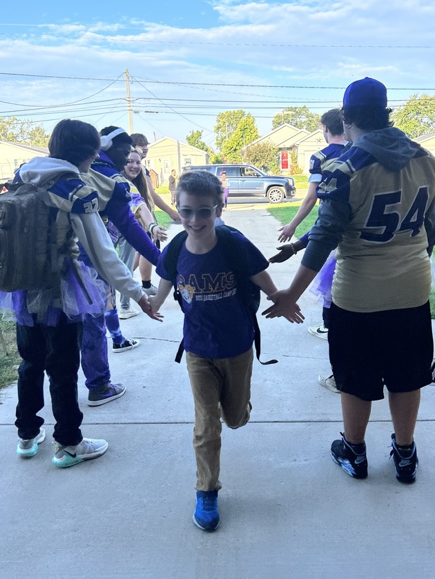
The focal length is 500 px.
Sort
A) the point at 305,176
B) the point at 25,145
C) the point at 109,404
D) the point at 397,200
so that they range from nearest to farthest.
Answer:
the point at 397,200, the point at 109,404, the point at 305,176, the point at 25,145

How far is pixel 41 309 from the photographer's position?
8.66 ft

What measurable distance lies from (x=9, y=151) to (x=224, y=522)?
5657cm

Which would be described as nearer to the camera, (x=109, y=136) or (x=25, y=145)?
(x=109, y=136)

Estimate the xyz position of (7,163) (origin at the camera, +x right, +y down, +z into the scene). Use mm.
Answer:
(-21810, -13113, 52551)

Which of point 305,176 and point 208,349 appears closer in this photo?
point 208,349

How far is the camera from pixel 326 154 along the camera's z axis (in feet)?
12.4

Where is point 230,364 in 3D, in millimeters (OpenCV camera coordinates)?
(64, 359, 2377)

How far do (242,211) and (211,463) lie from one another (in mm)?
16216

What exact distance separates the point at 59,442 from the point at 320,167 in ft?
8.76

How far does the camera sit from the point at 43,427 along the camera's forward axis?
10.9ft

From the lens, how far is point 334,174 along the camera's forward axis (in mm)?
2257

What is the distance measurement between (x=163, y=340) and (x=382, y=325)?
2851mm

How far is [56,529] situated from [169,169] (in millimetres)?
56720

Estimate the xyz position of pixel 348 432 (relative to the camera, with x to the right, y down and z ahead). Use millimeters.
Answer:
(694, 759, 2641)

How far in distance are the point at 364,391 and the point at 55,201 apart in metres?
1.81

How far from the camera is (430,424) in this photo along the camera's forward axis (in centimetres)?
315

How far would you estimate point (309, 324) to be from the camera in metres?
5.17

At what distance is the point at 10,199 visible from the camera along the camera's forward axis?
245 centimetres

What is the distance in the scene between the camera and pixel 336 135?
385 centimetres

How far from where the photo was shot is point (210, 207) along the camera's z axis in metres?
2.29

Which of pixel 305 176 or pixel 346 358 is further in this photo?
pixel 305 176

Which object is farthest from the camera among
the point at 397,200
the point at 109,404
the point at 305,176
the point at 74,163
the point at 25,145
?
the point at 25,145
